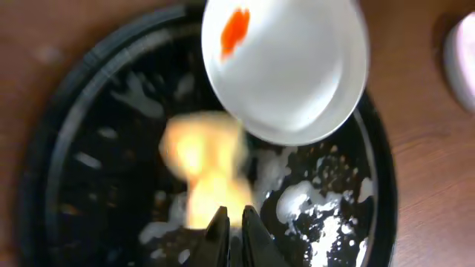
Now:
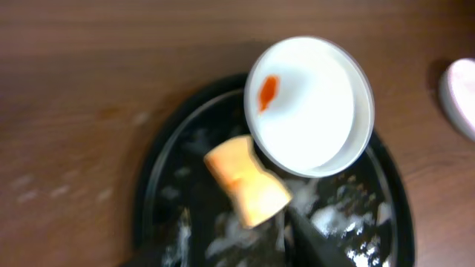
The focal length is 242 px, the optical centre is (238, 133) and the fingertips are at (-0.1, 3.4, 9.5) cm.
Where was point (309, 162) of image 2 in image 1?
[285, 123]
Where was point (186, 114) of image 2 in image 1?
[113, 54]
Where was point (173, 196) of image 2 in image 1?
[93, 166]
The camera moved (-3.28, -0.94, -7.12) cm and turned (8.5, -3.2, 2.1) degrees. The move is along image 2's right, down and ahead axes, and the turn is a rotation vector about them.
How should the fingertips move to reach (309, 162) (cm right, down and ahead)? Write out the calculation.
In image 1: (285, 123)
Lens distortion: small
With the camera's turn undone = (285, 123) rotated by (-8.5, 3.2, -2.1) degrees = (300, 157)
Parallax in x = 300 - 309 = -9 px, too small to triangulate
Estimated depth ≈ 32.1 cm
Right of the camera = (x - centre x) * depth / focal length = (309 - 238) * 32.1 / 242 = 9.4 cm
Down from the camera = (y - centre y) * depth / focal length = (162 - 133) * 32.1 / 242 = 3.8 cm
Offset = (right, down, depth) - fingertips = (9.4, 3.8, 32.1) - (-0.1, 3.4, 9.5) = (9.5, 0.4, 22.6) cm
Is that point where the fingertips would close? no
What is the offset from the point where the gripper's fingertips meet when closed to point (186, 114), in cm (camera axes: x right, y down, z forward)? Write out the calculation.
In image 1: (113, 54)
Lens distortion: small
With the camera's turn undone = (113, 54) rotated by (-8.5, 3.2, -2.1) degrees = (132, 98)
Parallax in x = 132 - 186 = -54 px
Pixels from centre = 132 - 238 = -106 px
Depth = (focal length * move right - pixels from centre * move ahead) / parallax = (242 * (-3.28) - (-106) * (-7.12)) / (-54) = (-793.76 - 754.72) / (-54) = -1548.48 / (-54) = 28.7 cm
Right of the camera = (x - centre x) * depth / focal length = (186 - 238) * 28.7 / 242 = -6.2 cm
Down from the camera = (y - centre y) * depth / focal length = (114 - 133) * 28.7 / 242 = -2.3 cm
Offset = (right, down, depth) - fingertips = (-6.2, -2.3, 28.7) - (-0.1, 3.4, 9.5) = (-6.1, -5.7, 19.2) cm
Is that point where the fingertips would close? no
